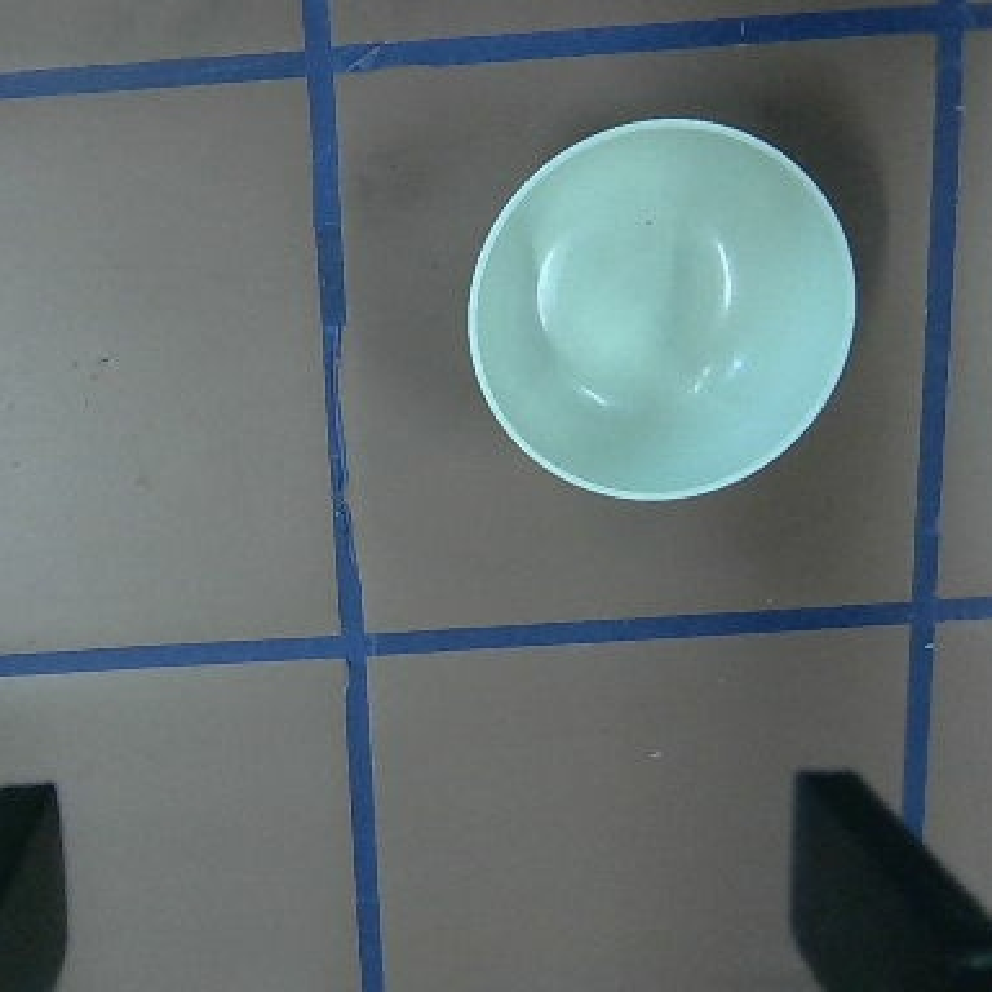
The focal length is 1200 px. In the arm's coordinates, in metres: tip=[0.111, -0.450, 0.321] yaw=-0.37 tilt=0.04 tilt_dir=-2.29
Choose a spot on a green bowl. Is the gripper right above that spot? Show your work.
Green bowl: at (662, 295)
Going straight down, the gripper lands at: (374, 391)
Gap right in the picture: about 0.113 m
Gap up in the picture: about 0.037 m
Picture right, in the arm's axes = (cos(yaw), sin(yaw)) = (cos(-0.37), sin(-0.37)) = (0.932, -0.362)
Picture up, in the arm's axes = (-sin(yaw), cos(yaw)) = (0.362, 0.932)
Move = gap right * picture right + gap up * picture up = 0.113 * (0.932, -0.362) + 0.037 * (0.362, 0.932) = (0.119, -0.006) m
Goal = tip + move = (0.111, -0.450) + (0.119, -0.006) = (0.230, -0.456) m
Distance to move = sqrt(0.119^2 + (-0.006)^2) = 0.119 m
Lined up (within 0.02 m)? 0.119 >= 0.02, so no
